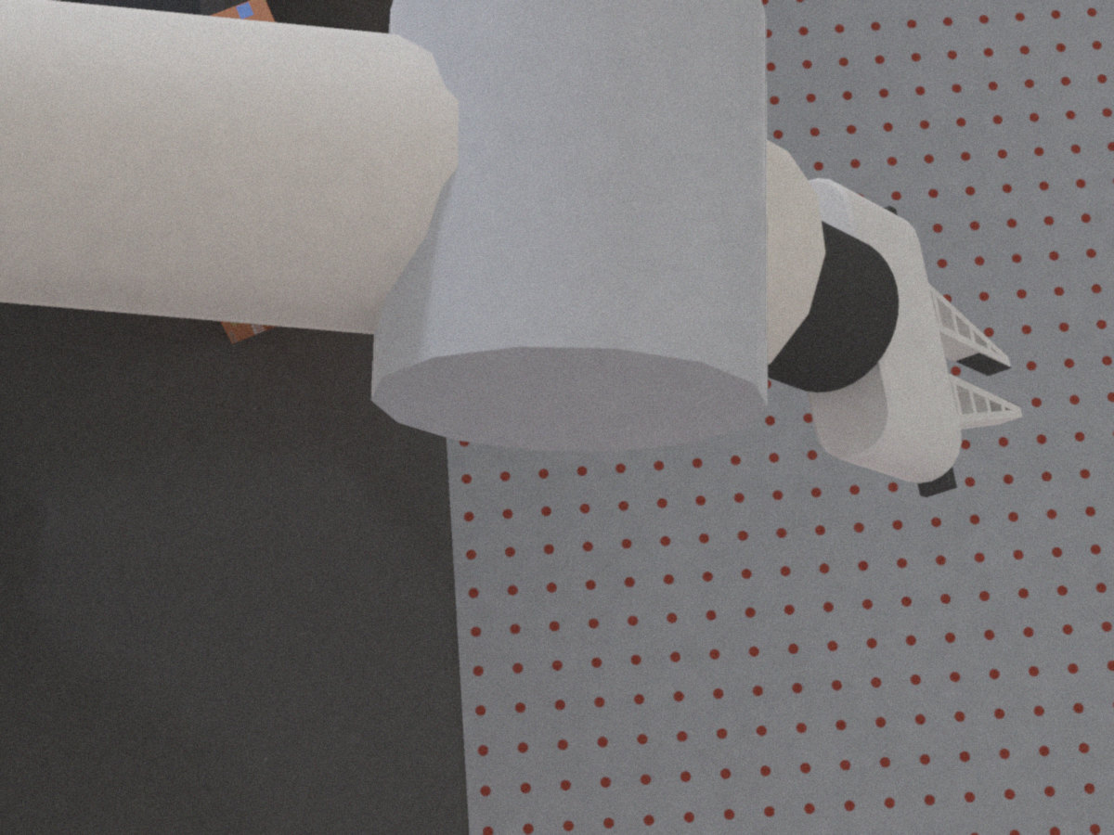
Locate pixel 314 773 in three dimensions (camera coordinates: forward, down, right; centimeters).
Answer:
(92.6, 16.4, -11.2)

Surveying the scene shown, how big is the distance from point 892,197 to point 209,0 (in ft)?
3.794

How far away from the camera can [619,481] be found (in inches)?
73.80

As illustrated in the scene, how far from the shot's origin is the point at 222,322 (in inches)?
37.27

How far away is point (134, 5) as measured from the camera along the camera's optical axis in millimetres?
1024

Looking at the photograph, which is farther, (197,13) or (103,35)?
(197,13)

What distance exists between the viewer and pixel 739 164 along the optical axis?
0.542 m

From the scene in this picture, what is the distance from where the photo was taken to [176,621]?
0.945 metres

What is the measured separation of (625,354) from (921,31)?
61.69 inches

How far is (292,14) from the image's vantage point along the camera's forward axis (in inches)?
40.37

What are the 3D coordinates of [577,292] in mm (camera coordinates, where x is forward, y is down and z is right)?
(508, -32, 5)

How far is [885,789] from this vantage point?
180.0 cm

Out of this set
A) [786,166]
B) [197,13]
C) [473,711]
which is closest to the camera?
[786,166]

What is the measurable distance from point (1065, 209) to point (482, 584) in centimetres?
67.2

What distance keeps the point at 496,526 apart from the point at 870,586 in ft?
1.148

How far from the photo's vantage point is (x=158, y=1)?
102.4cm

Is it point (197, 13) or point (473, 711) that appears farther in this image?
point (473, 711)

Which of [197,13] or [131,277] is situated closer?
[131,277]

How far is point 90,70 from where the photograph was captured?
52.3 cm

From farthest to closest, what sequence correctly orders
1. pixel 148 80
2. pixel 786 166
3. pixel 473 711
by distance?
pixel 473 711, pixel 786 166, pixel 148 80

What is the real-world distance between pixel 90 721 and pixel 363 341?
0.221 meters

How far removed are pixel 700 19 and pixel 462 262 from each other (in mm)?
94

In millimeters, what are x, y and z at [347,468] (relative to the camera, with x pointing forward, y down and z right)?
(963, 25, -101)
